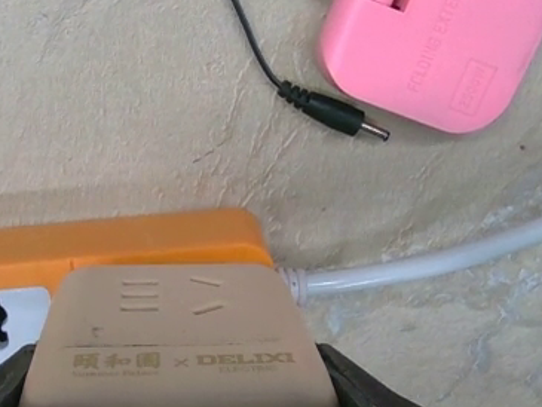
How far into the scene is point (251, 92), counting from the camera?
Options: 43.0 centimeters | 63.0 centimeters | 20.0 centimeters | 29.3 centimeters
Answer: 20.0 centimeters
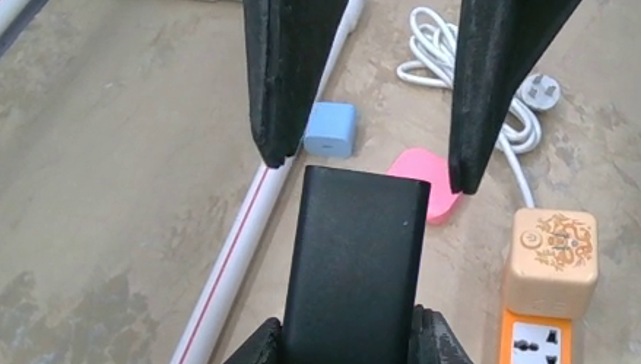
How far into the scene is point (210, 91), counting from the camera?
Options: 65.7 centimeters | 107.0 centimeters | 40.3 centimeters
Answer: 65.7 centimeters
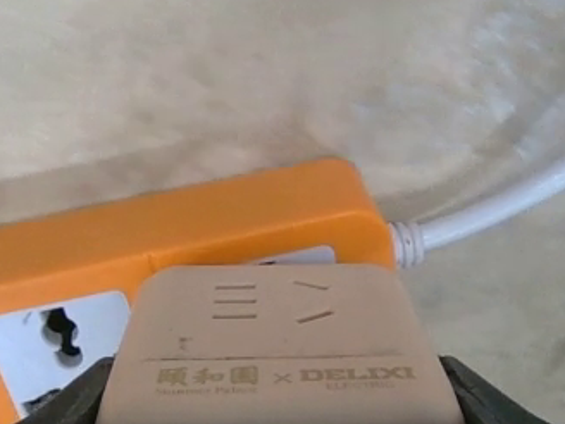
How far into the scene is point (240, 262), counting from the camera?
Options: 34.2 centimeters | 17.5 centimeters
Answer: 17.5 centimeters
